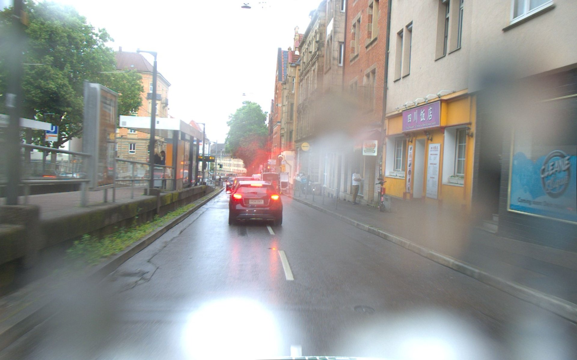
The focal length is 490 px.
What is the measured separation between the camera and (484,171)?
13.0m

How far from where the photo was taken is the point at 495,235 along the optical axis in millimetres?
12023

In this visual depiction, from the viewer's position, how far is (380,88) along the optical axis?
2318 cm

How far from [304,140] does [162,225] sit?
1450 inches

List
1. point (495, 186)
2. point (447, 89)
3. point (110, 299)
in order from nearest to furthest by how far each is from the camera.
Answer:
point (110, 299)
point (495, 186)
point (447, 89)

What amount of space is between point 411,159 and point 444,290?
1136cm

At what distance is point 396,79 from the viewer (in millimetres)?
20844

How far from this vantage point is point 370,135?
22.4 meters

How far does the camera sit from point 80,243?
7.68m

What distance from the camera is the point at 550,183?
10.1 m

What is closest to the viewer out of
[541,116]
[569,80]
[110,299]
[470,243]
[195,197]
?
[110,299]

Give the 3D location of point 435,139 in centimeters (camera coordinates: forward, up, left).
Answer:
(1599, 118, -470)

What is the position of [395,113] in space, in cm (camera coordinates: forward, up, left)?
(2058, 258, -433)

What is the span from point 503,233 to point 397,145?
32.4ft

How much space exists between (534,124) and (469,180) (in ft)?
7.65

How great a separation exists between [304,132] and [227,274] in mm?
44410

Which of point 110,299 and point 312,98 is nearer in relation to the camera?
point 110,299

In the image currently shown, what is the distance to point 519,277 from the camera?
731 cm

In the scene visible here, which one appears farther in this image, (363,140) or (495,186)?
(363,140)

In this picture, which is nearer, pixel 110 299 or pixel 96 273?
pixel 110 299

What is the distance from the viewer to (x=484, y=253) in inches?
372

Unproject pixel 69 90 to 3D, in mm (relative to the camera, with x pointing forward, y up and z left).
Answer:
(41754, 7100, 19236)

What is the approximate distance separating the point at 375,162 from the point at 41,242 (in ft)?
64.8
